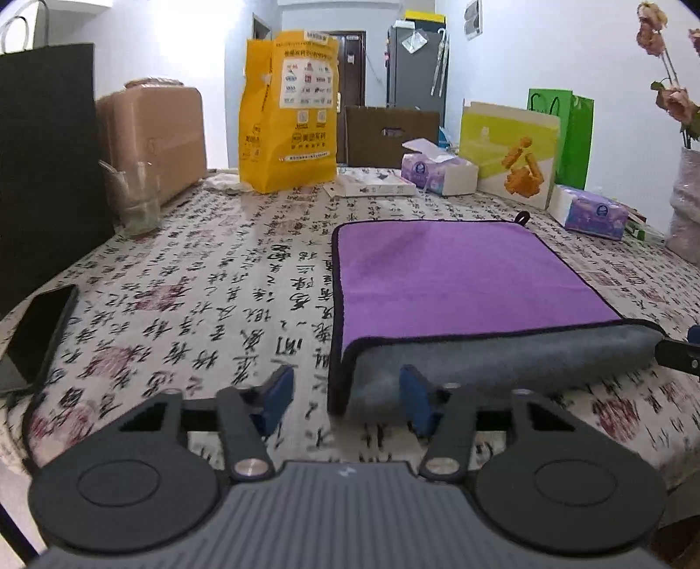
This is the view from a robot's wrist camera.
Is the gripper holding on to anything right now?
Nothing, as far as I can see.
Compute the depth of the spot at column 248, row 338 in camera coordinates. Use centimetres.
23.2 cm
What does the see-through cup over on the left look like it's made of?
It looks like it's made of clear glass or plastic.
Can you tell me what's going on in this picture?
A black two-fingered gripper faces a purple cloth with a dark edge, folded over to show its grey underside, on a table patterned with writing and flowers, with bags and boxes behind it.
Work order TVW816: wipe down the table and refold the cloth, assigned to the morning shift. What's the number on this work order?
TVW816
Given the purple towel at column 455, row 280 and the yellow bag at column 288, row 114, return the one closer to the camera.
the purple towel
